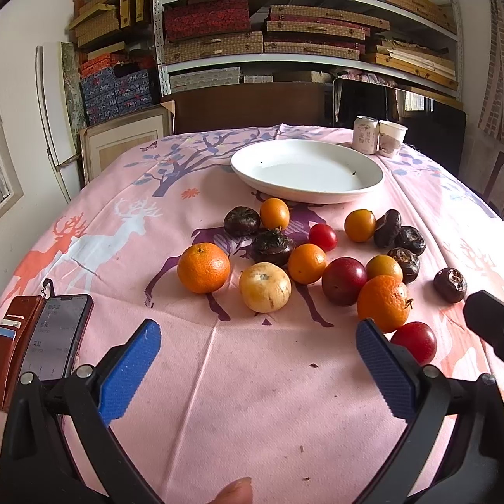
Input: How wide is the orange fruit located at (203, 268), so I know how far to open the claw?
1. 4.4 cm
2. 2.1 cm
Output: 1.
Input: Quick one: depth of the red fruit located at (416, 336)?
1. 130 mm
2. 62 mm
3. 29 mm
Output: 1.
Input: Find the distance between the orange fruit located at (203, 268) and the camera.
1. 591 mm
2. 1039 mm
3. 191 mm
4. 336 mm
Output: 3.
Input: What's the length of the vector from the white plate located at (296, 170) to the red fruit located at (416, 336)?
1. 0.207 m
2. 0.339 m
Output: 2.
